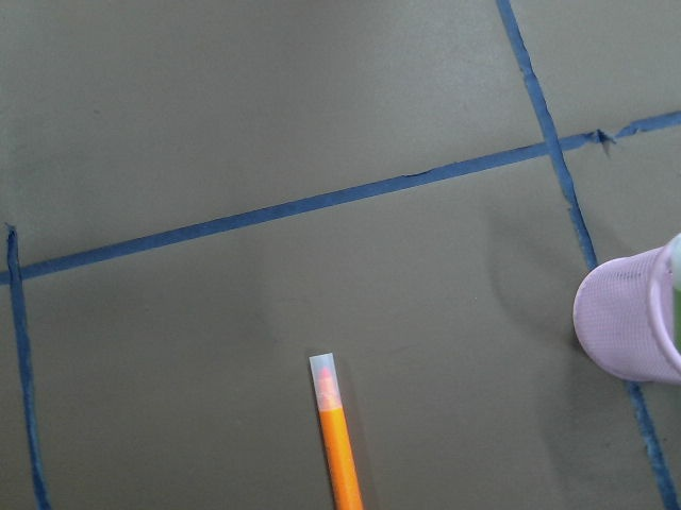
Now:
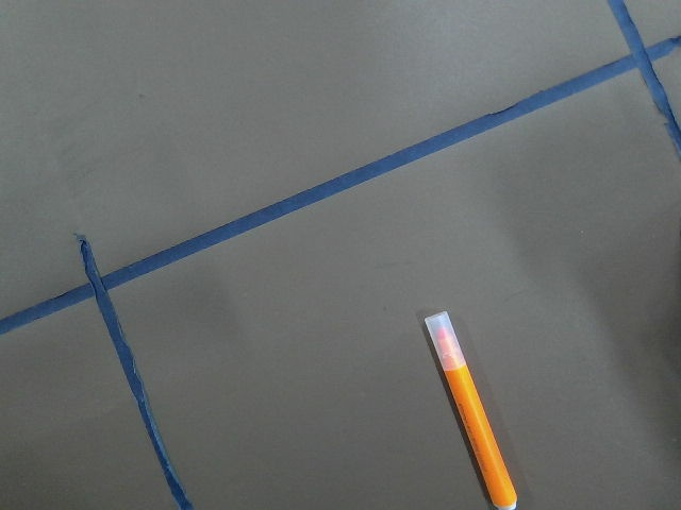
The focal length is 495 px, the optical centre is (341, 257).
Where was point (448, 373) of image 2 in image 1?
[322, 413]
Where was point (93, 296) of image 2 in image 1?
[8, 284]
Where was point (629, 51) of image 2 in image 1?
[543, 139]
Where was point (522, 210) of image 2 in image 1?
[422, 269]
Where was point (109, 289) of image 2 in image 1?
[24, 280]
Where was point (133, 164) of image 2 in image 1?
[74, 170]
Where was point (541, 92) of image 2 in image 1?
[455, 164]
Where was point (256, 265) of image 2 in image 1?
[164, 279]
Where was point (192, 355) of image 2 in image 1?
[84, 355]
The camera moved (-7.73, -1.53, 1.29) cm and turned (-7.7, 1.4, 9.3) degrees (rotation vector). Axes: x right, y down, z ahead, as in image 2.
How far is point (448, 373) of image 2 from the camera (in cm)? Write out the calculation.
Match in image 1: (322, 413)
Lens distortion: small
Without the rotation = (322, 413) rotated by (7.7, -1.4, -9.3) degrees = (330, 345)
Shift in x = 330 − 448 = -118 px
Pixels from centre = 330 − 341 = -11 px
Depth = (focal length × move right − pixels from centre × move ahead) / shift = (495 × (-7.73) − (-11) × 1.29) / (-118) = (-3826.35 − (-14.19)) / (-118) = -3812.16 / (-118) = 32.3 cm
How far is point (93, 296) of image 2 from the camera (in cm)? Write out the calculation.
Match in image 1: (8, 284)
Lens distortion: small
Without the rotation = (8, 284) rotated by (7.7, -1.4, -9.3) degrees = (-4, 273)
Shift in x = -4 − 93 = -97 px
Pixels from centre = -4 − 341 = -345 px
Depth = (focal length × move right − pixels from centre × move ahead) / shift = (495 × (-7.73) − (-345) × 1.29) / (-97) = (-3826.35 − (-445.05)) / (-97) = -3381.3 / (-97) = 34.9 cm
